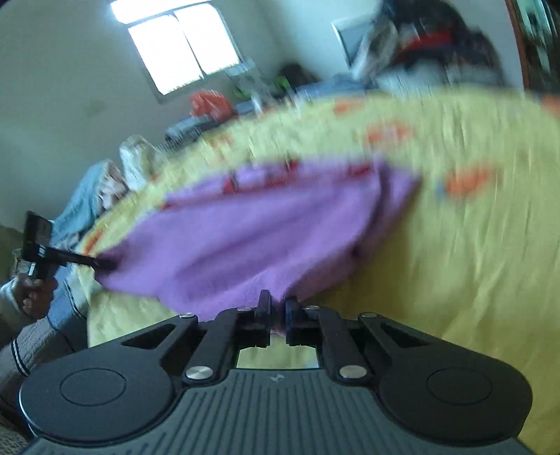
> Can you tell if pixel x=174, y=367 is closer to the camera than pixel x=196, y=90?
yes
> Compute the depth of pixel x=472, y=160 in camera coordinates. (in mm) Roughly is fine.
Somewhere near 253 millimetres.
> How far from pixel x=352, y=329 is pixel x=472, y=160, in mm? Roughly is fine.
I get 307 millimetres.
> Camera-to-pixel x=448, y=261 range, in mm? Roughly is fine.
Roughly 173 millimetres.
